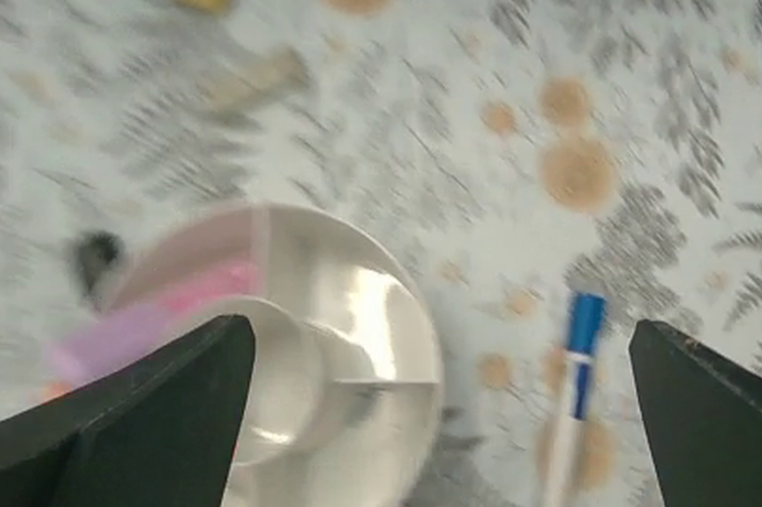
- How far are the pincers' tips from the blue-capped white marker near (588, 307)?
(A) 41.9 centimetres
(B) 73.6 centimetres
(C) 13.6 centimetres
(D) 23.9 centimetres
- D
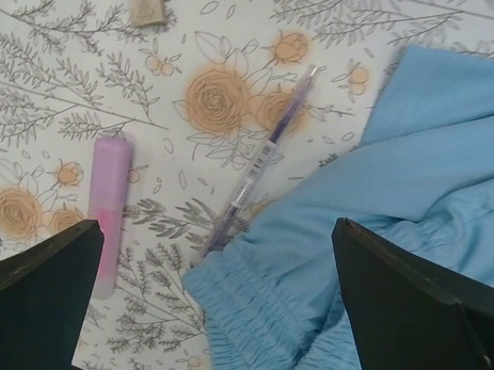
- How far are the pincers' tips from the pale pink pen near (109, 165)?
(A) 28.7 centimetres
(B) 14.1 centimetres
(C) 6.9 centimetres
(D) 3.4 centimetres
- B
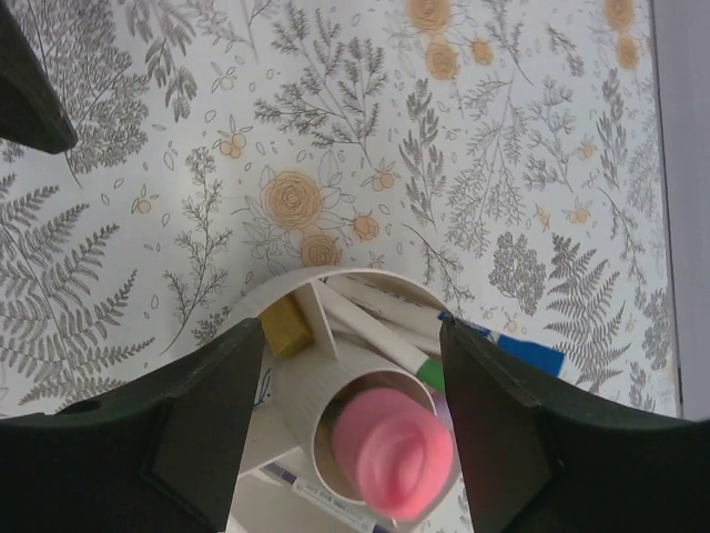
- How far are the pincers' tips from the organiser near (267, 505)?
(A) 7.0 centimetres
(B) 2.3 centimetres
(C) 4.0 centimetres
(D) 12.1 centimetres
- D
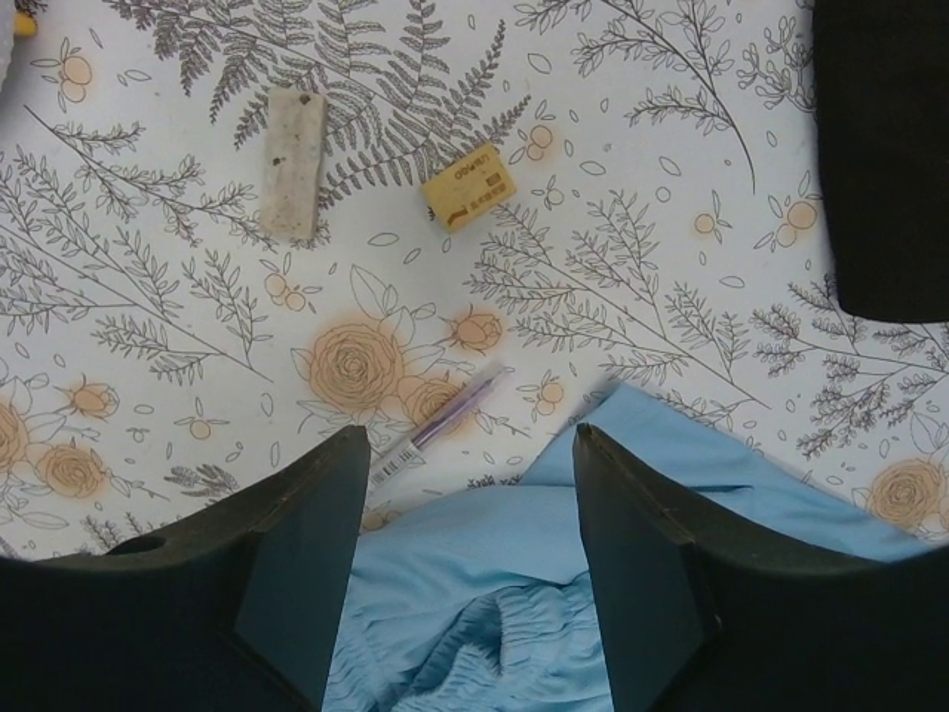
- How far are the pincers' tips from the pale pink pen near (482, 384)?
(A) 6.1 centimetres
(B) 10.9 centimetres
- B
